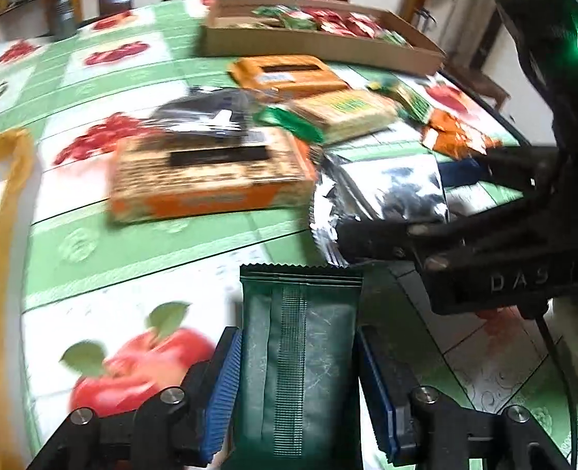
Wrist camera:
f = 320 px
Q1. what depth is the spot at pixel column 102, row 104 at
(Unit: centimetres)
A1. The camera is 23.1 cm from the spot at pixel column 102, row 104.

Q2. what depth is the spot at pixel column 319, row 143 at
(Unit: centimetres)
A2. The camera is 21.2 cm from the spot at pixel column 319, row 143.

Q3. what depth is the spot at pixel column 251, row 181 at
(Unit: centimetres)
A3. The camera is 16.5 cm from the spot at pixel column 251, row 181.

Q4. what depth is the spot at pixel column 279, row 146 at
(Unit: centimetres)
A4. The camera is 18.7 cm from the spot at pixel column 279, row 146.

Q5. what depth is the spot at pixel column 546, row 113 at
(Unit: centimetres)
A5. The camera is 188.8 cm from the spot at pixel column 546, row 113.

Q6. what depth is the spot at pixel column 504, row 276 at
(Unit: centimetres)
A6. The camera is 8.3 cm from the spot at pixel column 504, row 276.

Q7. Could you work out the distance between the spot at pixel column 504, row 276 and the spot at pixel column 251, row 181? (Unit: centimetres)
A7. It comes to 12.7 cm.

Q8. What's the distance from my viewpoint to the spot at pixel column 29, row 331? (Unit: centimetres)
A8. It's roughly 11.3 cm from the lens.

